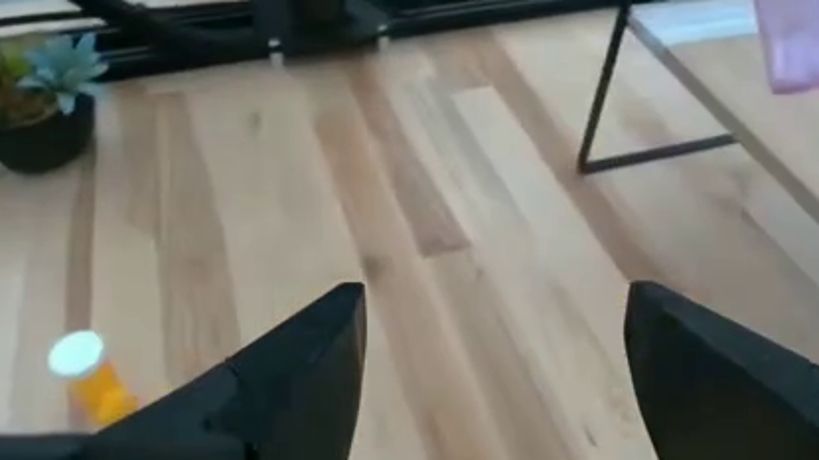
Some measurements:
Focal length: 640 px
[request] In the picture, is moving to the small orange bottle at (81, 366) from the centre a move towards or away from the right edge?
[1] away from
[2] towards
[reply] [1] away from
[request] Gust hitting the small orange bottle at (81, 366) on its centre-facing side: would it move left or right in the photo?
[1] right
[2] left
[reply] [2] left
